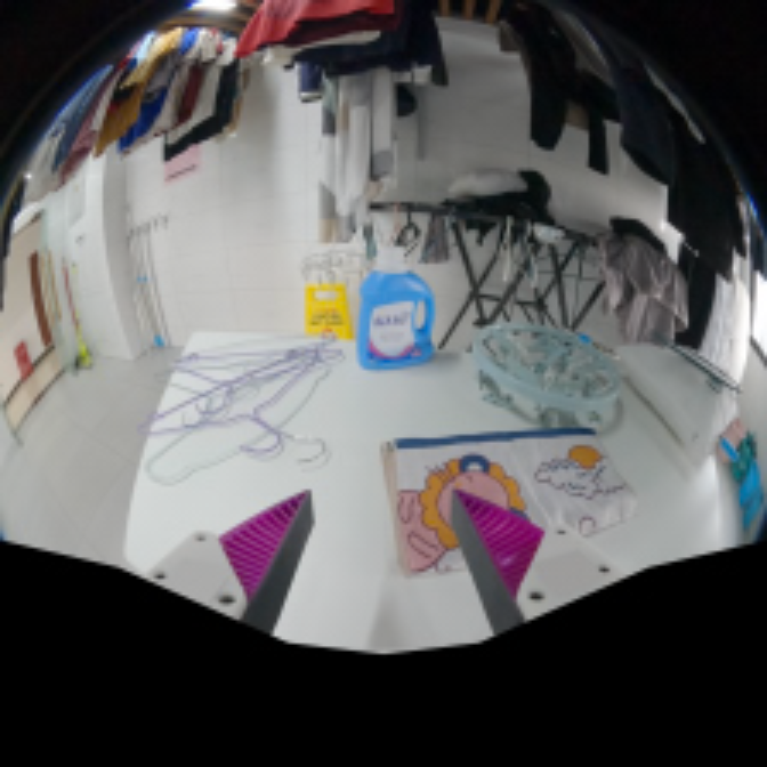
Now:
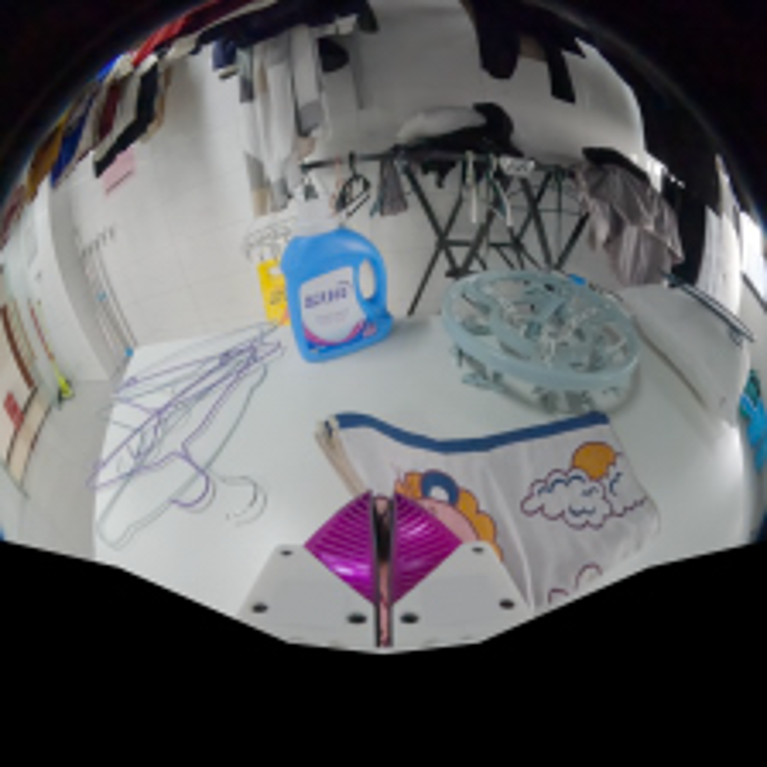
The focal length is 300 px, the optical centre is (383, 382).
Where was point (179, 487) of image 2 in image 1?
[250, 440]
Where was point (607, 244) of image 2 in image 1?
[618, 310]
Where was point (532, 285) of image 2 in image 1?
[544, 338]
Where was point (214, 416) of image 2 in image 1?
[283, 394]
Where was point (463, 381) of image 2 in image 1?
[483, 399]
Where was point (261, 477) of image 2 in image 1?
[328, 440]
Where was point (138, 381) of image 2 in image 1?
[200, 358]
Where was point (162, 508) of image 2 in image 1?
[229, 454]
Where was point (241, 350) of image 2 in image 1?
[306, 351]
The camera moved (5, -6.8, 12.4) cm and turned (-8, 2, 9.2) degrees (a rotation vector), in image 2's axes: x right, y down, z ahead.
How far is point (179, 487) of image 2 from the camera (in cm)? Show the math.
Same point in image 1: (250, 440)
Lens distortion: too large to triangulate
Estimated depth ≈ 28.6 cm
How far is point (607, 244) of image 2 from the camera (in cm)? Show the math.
Same point in image 1: (618, 310)
Lens distortion: too large to triangulate
Estimated depth ≈ 77.2 cm
